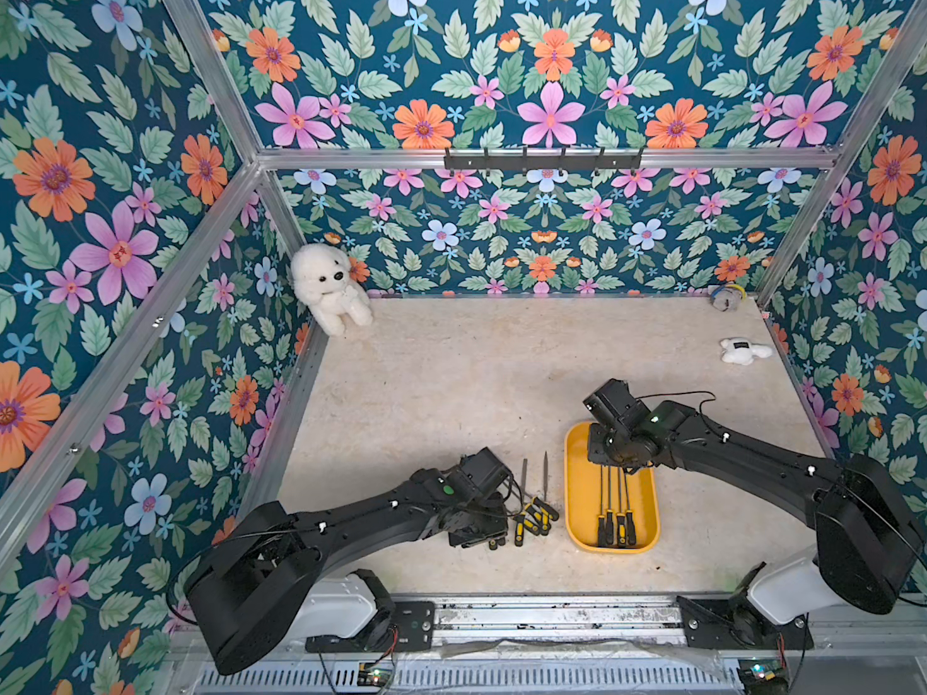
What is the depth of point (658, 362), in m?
1.102
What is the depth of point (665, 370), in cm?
108.7
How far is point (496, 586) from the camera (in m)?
0.798
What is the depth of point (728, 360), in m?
1.083
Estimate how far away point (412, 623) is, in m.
0.753
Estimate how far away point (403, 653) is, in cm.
72.9
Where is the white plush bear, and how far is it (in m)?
(333, 298), 1.088 m
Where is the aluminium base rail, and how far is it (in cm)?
(646, 646), 73.5 cm
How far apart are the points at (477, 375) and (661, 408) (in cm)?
52.8
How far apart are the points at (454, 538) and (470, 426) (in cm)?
26.5
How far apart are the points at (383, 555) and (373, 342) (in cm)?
50.4
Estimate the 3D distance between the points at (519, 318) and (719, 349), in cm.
49.7
